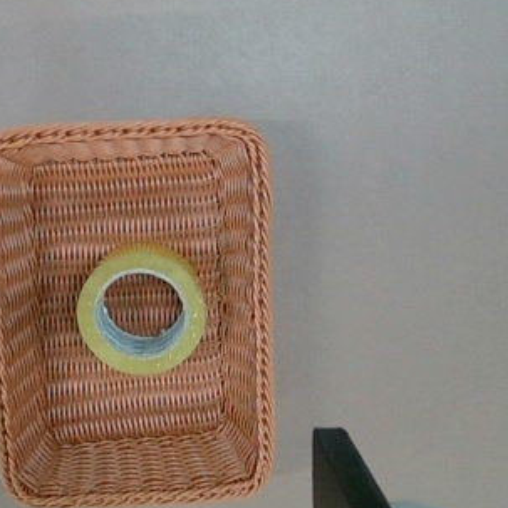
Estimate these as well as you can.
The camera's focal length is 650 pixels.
After the wrist spins the camera 180 degrees about its viewing axis, where does the tape appear, right or left?
(A) left (B) right
=> (B) right
If an object at the centre and the tape were listed from left to right, would the tape be listed before or after the centre object?
(A) before (B) after
=> (A) before
If this photo were printed mirror-reversed across a two-page spread, which page would the basket at column 128, row 458 be on, right or left?
(A) right (B) left
=> (A) right
